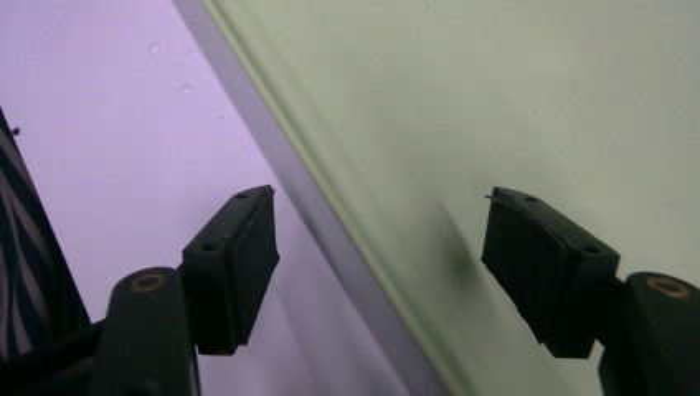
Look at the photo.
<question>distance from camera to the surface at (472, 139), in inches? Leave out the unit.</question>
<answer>4.9</answer>
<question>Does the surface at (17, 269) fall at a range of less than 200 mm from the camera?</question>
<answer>Yes.</answer>
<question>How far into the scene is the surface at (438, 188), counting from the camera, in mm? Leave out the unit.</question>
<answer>120</answer>
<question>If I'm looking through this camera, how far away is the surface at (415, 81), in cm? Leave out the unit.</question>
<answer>12.9</answer>
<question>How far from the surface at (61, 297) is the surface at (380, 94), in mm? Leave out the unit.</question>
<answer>122</answer>
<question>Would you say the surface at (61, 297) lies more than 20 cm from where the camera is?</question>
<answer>No.</answer>
